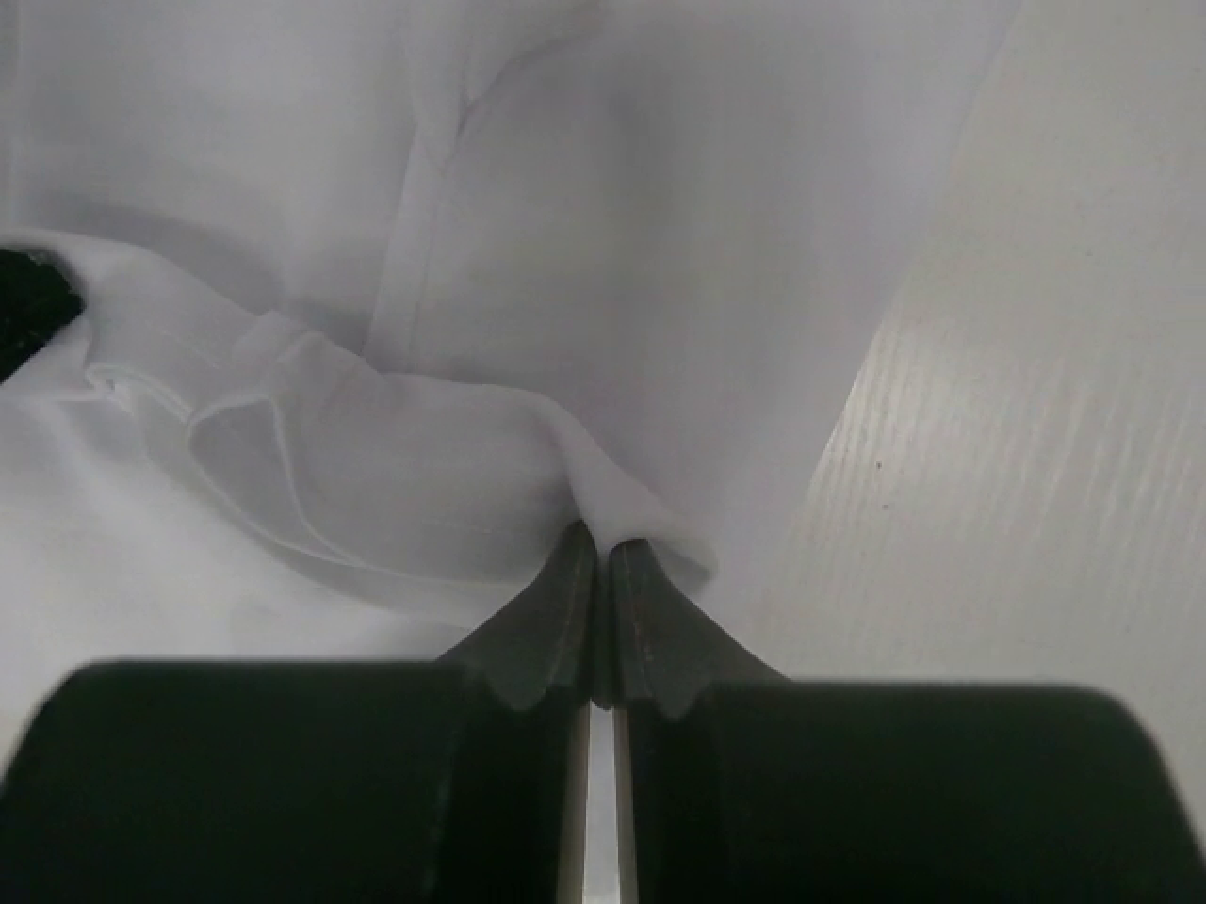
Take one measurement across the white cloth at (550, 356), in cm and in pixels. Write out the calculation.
Real size ≈ 18.9 cm
Opposite edges: (38, 356), (860, 356)
Apparent size = 860 - 38 = 822 px
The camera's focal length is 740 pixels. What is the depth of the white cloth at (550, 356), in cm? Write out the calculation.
Distance from the camera = focal length × real size / apparent size = 740 × 18.9 / 822 = 17.0 cm
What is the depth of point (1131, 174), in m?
0.167
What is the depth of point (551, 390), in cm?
18.0
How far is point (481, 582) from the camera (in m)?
0.172
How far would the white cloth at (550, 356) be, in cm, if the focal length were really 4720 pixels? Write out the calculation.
Distance from the camera = focal length × real size / apparent size = 4720 × 18.9 / 822 = 108.5 cm
